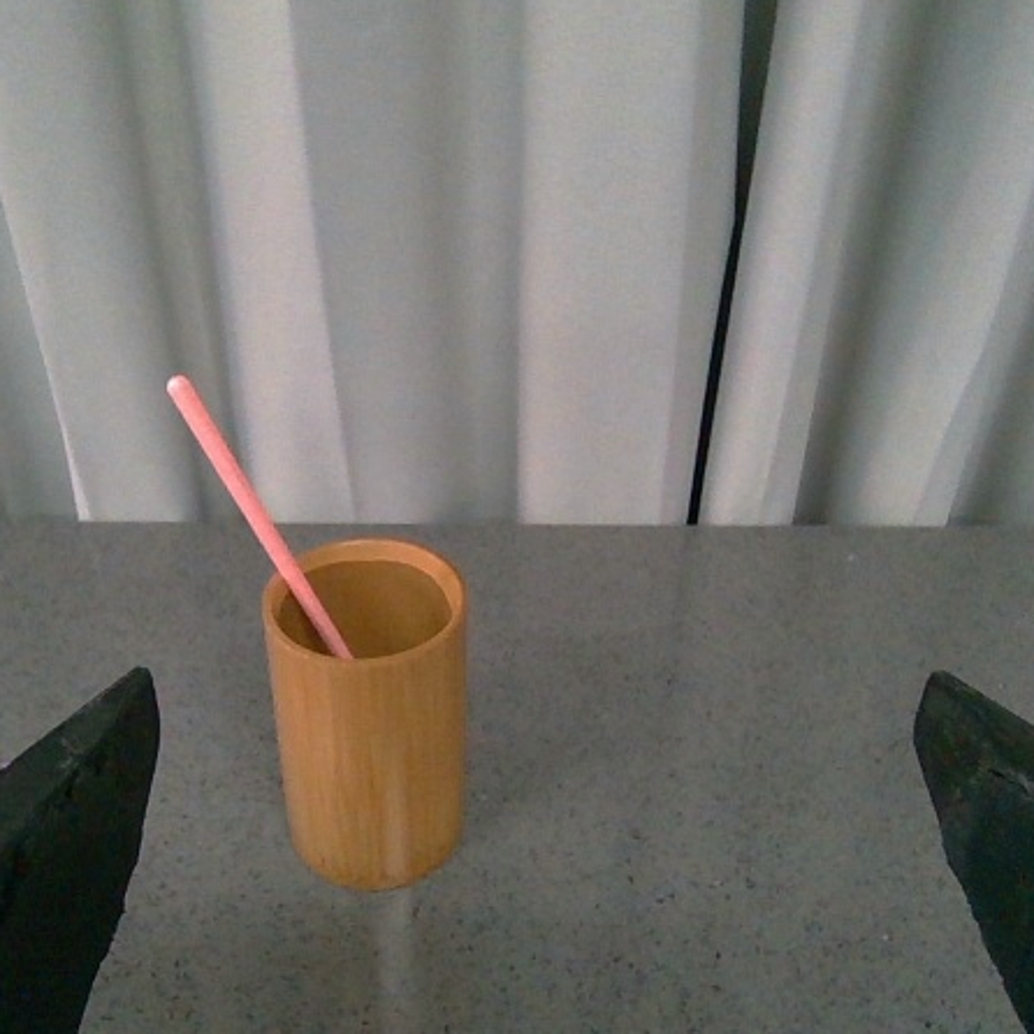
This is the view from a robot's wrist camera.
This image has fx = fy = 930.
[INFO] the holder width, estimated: 7.3cm
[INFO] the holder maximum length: 14.6cm
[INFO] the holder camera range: 33.5cm
